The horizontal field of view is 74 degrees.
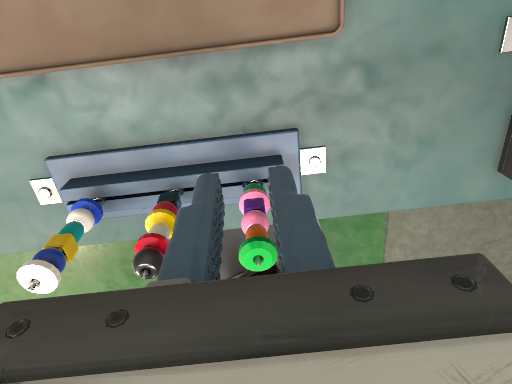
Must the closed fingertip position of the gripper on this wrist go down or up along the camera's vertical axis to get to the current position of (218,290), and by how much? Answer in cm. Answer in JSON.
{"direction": "down", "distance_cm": 2.3}

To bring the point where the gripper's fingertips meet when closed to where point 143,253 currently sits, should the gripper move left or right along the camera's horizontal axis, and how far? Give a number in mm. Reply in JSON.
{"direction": "left", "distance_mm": 55}

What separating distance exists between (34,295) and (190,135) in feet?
4.78

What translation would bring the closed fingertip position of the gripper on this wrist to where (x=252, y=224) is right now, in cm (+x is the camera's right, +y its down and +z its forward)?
(0.3, 2.1, 3.6)

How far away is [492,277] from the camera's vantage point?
70 millimetres

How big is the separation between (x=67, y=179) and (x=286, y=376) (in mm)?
271

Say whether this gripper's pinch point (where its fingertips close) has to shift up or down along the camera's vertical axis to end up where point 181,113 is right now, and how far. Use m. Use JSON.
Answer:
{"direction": "up", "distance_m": 0.058}

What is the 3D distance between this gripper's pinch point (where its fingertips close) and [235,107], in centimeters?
11.4

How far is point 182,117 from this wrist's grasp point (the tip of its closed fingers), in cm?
12.3

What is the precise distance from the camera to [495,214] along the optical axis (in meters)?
1.27

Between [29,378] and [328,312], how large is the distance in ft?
0.18

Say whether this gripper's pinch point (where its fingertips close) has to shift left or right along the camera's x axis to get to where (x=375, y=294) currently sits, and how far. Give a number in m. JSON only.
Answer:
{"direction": "right", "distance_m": 0.029}

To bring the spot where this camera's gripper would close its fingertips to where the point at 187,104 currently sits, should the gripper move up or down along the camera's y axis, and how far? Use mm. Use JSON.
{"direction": "up", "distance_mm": 64}

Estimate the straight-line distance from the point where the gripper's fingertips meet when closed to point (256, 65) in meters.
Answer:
0.12

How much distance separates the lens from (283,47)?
240 mm

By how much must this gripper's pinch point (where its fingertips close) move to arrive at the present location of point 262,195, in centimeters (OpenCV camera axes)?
(0.9, 0.4, 6.1)

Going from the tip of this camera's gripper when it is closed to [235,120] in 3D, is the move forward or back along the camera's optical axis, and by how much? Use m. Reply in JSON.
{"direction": "forward", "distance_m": 0.100}

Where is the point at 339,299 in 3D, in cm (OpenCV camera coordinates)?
(1.7, 2.2, 6.9)

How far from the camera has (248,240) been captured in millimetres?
180

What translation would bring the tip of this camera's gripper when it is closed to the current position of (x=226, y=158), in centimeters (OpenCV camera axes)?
(-1.8, -2.5, 10.6)
